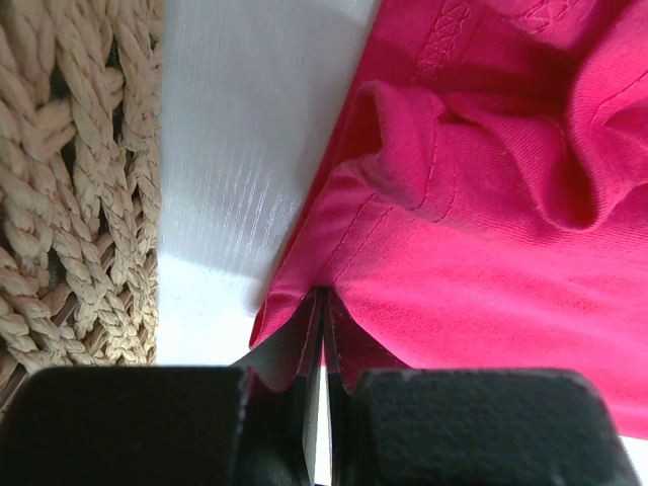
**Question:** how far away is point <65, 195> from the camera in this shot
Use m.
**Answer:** 0.078 meters.

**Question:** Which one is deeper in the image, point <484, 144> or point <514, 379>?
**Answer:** Point <484, 144>.

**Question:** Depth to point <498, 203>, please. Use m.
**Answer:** 0.104 meters.

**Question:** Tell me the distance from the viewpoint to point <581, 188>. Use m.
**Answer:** 0.096 meters.

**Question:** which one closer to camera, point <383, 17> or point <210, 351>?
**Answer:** Point <383, 17>.

